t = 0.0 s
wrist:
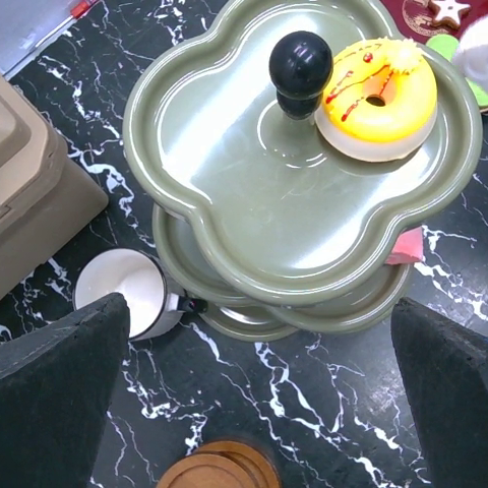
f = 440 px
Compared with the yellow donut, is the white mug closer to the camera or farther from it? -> farther
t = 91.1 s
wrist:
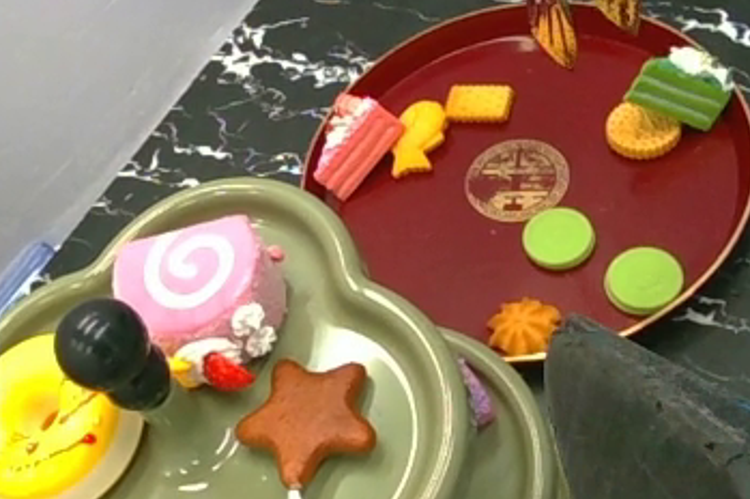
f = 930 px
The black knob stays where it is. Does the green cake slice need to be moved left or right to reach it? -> left
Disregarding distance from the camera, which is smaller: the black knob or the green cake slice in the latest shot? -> black knob
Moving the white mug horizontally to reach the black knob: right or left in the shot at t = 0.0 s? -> right
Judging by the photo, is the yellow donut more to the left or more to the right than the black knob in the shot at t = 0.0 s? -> right
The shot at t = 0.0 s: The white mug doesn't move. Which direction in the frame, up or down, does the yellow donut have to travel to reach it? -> down
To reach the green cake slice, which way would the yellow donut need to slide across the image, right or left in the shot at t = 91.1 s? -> right
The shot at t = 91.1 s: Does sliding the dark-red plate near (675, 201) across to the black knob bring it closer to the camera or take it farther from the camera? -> closer
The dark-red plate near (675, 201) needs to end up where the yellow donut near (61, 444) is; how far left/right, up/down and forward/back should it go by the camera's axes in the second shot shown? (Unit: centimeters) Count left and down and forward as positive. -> (32.8, 8.8, -27.5)
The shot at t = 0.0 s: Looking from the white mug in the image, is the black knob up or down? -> up
